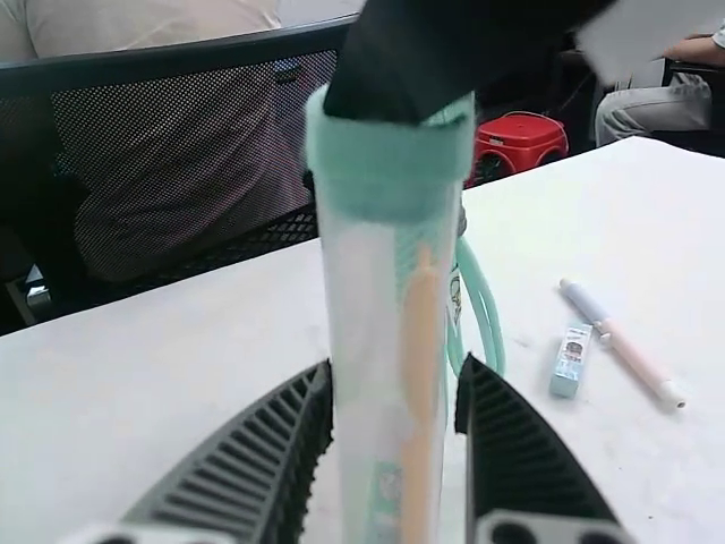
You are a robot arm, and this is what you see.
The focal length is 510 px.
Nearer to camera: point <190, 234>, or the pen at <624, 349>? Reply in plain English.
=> When point <190, 234> and the pen at <624, 349> are compared by distance to the camera, the closer is the pen at <624, 349>.
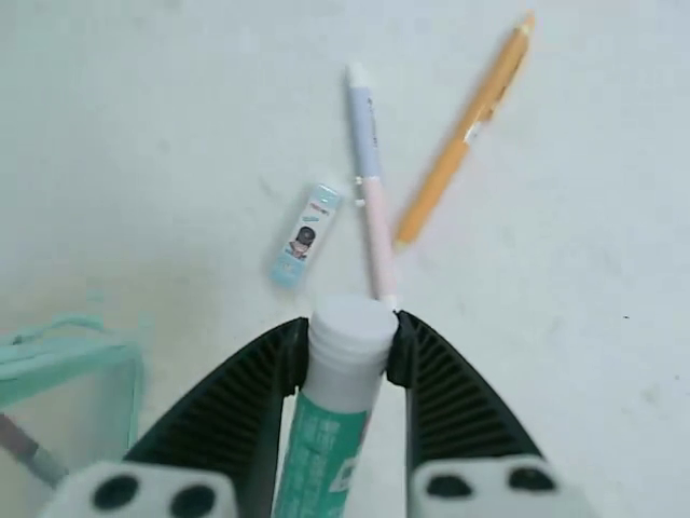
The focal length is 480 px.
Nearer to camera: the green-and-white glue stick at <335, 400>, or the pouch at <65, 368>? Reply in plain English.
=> When the green-and-white glue stick at <335, 400> and the pouch at <65, 368> are compared by distance to the camera, the closer is the green-and-white glue stick.
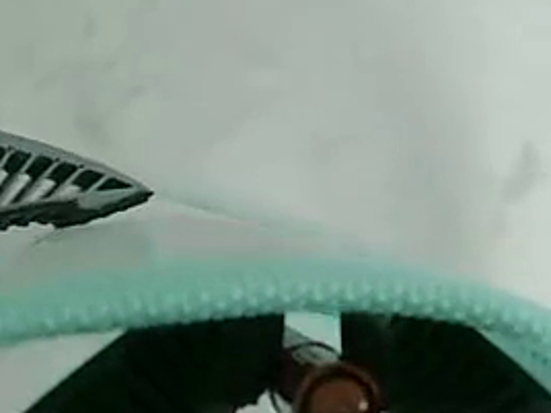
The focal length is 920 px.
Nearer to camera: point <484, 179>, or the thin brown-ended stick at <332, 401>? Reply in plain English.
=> When point <484, 179> and the thin brown-ended stick at <332, 401> are compared by distance to the camera, the closer is the thin brown-ended stick at <332, 401>.
